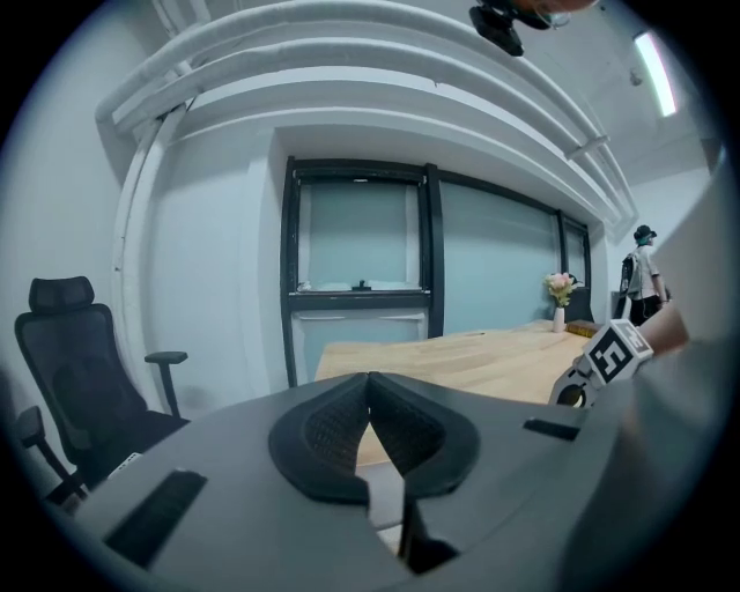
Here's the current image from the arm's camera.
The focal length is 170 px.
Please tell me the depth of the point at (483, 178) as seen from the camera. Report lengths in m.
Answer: The distance between the lens and the point at (483, 178) is 1.064 m.
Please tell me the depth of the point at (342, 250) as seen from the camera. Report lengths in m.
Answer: The distance between the lens and the point at (342, 250) is 1.047 m.
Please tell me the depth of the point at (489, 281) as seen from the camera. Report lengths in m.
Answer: The distance between the lens and the point at (489, 281) is 1.180 m.
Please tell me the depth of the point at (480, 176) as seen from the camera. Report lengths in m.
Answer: The distance between the lens and the point at (480, 176) is 1.045 m.
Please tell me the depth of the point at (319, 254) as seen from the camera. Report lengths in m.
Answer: The distance between the lens and the point at (319, 254) is 1.030 m.
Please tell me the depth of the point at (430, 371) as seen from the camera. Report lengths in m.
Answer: The distance between the lens and the point at (430, 371) is 0.450 m.
